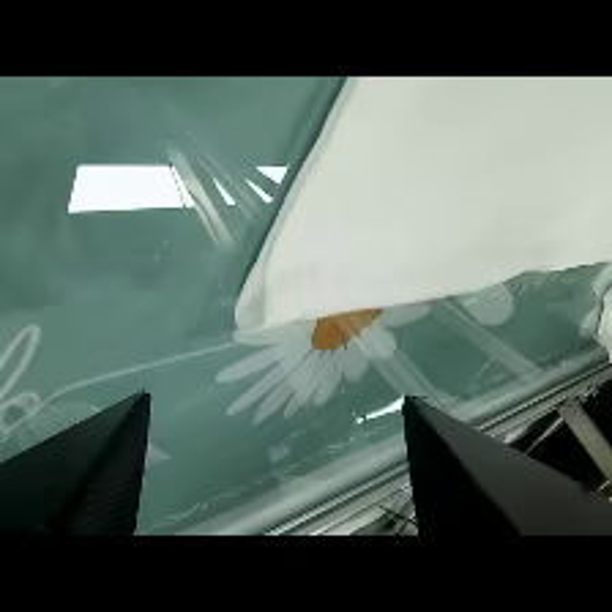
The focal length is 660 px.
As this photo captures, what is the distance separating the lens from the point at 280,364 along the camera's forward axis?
26.5cm

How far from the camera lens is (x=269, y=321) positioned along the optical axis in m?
0.237

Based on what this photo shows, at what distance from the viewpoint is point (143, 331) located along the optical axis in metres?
0.200

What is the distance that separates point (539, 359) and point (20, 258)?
44.3 centimetres

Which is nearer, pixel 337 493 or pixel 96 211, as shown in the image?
pixel 96 211

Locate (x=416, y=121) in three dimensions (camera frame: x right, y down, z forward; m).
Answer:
(0.041, -0.062, 0.207)

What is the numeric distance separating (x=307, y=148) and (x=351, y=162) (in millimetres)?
21

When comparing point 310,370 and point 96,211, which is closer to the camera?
point 96,211

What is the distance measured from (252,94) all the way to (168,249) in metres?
0.048

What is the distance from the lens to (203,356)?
0.749 feet

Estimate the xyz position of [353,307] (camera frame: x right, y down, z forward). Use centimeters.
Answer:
(2.8, -0.4, 26.7)

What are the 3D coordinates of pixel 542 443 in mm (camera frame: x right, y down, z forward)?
(275, 136, 701)

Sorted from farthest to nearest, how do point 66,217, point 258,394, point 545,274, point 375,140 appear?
point 545,274 > point 258,394 > point 375,140 > point 66,217

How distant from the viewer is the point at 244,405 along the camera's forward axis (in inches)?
10.72

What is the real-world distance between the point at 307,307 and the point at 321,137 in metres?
0.077

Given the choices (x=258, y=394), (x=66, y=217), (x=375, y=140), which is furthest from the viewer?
(x=258, y=394)

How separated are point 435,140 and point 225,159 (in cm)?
8.5

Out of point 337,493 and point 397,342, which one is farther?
point 337,493

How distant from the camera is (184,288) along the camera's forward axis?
19.6 centimetres

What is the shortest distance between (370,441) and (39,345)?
267 mm

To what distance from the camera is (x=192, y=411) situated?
0.822ft

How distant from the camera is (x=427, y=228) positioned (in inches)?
10.16

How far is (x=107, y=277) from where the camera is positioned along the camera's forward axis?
0.175m
